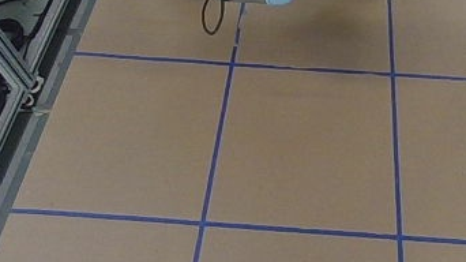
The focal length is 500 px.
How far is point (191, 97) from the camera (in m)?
1.197
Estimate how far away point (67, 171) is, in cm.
109.0
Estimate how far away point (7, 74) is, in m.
2.012
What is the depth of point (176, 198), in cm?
105.4
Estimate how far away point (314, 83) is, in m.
1.223
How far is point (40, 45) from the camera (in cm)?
221.0
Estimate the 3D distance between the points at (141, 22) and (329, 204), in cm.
69.8
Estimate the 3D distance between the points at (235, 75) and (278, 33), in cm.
17.1
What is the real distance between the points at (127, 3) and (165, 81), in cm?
29.9
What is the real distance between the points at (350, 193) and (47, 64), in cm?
177.5
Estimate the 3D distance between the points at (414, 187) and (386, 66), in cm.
32.5
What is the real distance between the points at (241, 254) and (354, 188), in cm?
26.7
